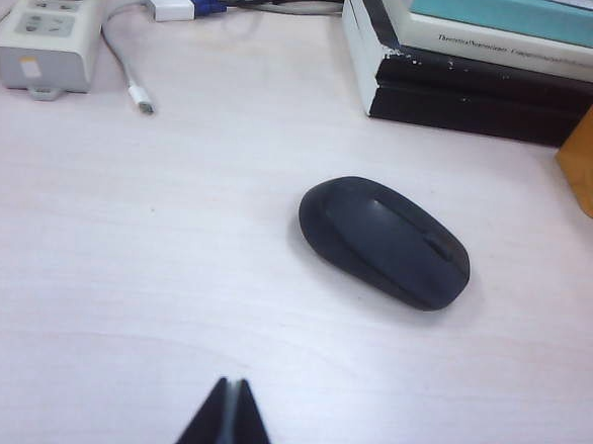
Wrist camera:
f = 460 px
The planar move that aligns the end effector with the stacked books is 0.16 metres to the right and 0.01 metres up.
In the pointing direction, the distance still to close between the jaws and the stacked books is 0.31 metres.
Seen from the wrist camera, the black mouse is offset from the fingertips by 0.06 metres to the right.
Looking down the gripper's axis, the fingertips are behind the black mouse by 0.12 metres.
